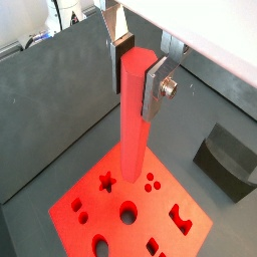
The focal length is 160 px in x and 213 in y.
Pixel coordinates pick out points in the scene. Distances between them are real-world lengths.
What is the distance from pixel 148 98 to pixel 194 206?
0.266 meters

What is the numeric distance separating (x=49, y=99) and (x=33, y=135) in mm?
76

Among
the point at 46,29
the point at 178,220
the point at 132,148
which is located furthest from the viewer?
the point at 46,29

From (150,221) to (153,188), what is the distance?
5.1cm

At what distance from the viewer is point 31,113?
1.216ft

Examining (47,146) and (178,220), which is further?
(47,146)

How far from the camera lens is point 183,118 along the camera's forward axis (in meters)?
0.485

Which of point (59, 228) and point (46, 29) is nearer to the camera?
point (59, 228)

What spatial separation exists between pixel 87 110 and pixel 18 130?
0.171m

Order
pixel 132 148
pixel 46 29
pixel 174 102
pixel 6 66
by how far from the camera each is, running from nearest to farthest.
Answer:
1. pixel 132 148
2. pixel 6 66
3. pixel 174 102
4. pixel 46 29

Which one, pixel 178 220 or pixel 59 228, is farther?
pixel 178 220

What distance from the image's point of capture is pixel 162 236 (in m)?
0.290

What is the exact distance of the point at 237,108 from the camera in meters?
0.507

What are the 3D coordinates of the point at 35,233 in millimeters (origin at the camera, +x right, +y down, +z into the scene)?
(-192, 167, 333)

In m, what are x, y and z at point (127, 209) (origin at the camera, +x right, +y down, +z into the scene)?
(0.006, 0.132, 0.346)

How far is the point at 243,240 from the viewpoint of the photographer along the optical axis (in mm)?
331

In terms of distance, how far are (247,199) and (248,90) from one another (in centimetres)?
24.9

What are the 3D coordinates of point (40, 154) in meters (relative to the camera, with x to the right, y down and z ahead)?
(-0.211, 0.046, 0.388)

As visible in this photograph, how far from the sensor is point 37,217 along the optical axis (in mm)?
348

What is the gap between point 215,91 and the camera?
0.542m

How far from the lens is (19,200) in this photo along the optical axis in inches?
14.39

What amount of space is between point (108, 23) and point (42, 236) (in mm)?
354

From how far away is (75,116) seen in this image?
1.412 ft
